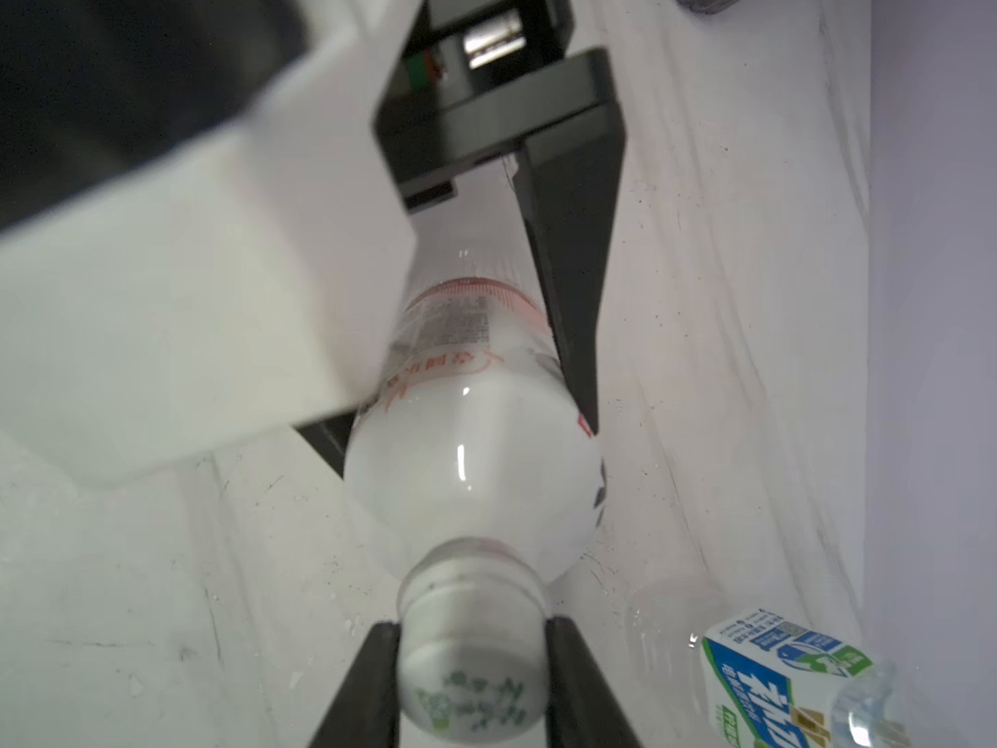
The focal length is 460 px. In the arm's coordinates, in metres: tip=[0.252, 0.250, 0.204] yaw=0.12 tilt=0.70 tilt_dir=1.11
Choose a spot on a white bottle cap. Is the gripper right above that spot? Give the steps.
White bottle cap: pixel (470, 687)
Where the gripper would land: (471, 646)
Gap right in the image ≈ -0.007 m
Gap up in the image ≈ 0.000 m
Image right, in the arm's axes = (cos(yaw), sin(yaw)) = (cos(0.12), sin(0.12)) = (0.993, 0.120)
Image up, in the arm's axes = (-sin(yaw), cos(yaw)) = (-0.120, 0.993)
Move = gap right × image right + gap up × image up = -0.007 × (0.993, 0.120) + 0.000 × (-0.120, 0.993) = (-0.007, -0.001) m
Target = tip + move = (0.252, 0.250) + (-0.007, -0.001) = (0.245, 0.249) m
Distance to move = √((-0.007)² + (-0.001)²) = 0.007 m
Lined up (within 0.02 m)? 0.007 < 0.02, so yes
